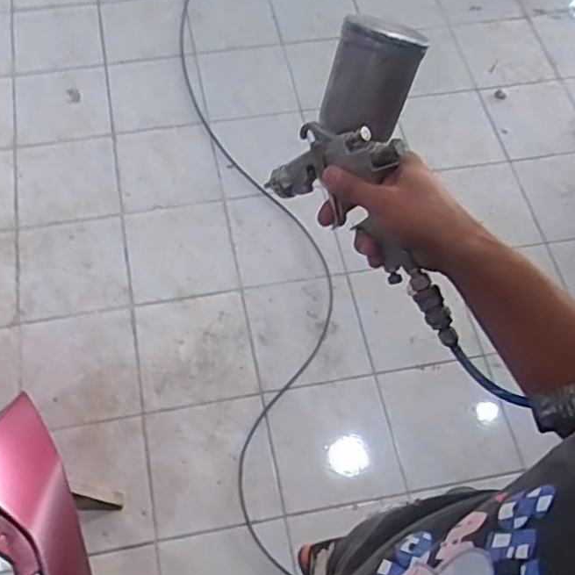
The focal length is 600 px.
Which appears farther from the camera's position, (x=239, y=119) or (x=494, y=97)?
(x=494, y=97)

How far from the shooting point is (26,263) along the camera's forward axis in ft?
5.604

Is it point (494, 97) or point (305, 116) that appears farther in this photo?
point (494, 97)

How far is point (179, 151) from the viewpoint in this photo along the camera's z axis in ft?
6.432

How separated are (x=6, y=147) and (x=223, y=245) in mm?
817

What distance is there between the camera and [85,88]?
2048 mm

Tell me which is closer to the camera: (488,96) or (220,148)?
(220,148)

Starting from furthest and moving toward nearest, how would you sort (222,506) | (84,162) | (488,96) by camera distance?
(488,96)
(84,162)
(222,506)

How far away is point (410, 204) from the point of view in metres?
0.485

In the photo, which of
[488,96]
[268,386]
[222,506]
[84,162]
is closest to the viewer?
[222,506]

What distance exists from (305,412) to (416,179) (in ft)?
3.813

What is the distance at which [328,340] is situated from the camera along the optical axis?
66.11 inches

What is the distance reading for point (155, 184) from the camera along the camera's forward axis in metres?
1.889

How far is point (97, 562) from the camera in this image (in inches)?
53.08

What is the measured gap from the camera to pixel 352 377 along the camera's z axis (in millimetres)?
1621

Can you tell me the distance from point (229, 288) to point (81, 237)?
1.570 ft

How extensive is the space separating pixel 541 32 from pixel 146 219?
5.981 ft

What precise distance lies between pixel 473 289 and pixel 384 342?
1.191 m

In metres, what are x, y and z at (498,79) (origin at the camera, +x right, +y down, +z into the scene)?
(0.791, -0.782, 2.314)

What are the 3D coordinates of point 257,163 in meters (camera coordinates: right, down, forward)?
(-0.097, -0.396, 1.922)

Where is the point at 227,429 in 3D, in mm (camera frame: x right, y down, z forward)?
(-154, 367, 1524)

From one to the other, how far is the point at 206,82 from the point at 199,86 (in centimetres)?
2.9

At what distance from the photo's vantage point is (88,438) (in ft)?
4.880
